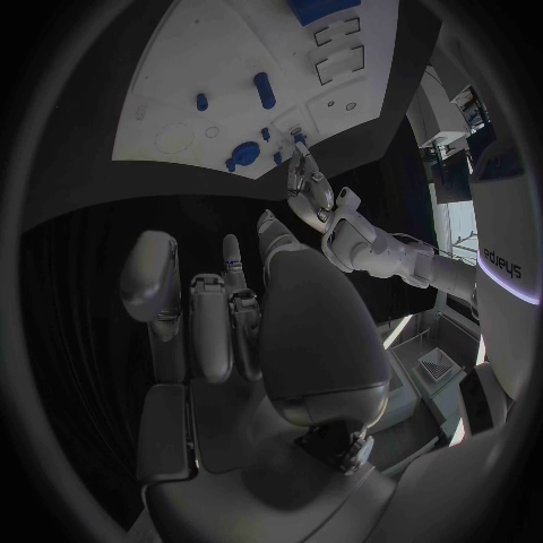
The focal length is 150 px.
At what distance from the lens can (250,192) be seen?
0.565m

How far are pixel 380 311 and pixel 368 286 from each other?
0.254 metres

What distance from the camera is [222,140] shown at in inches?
9.08

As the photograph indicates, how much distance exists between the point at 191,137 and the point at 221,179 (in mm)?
190

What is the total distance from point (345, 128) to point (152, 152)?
0.409 m

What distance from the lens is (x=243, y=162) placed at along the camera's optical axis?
0.295 metres

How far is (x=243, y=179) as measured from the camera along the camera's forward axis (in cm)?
43.3

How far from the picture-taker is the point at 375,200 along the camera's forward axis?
1024 millimetres

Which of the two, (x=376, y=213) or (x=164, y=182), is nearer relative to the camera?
(x=164, y=182)

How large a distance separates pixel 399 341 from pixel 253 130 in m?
3.118

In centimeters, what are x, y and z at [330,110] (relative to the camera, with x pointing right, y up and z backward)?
(11.9, 24.3, -21.1)

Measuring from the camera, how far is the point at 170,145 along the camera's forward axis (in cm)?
18.1

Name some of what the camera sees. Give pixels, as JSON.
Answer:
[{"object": "board", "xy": [170, 85]}]

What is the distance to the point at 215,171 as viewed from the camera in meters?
0.327

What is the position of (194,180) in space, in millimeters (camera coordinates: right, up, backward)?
(-182, 178, -322)

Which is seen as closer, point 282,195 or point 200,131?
point 200,131

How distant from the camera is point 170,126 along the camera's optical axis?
0.148m

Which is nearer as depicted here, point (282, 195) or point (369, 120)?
point (369, 120)
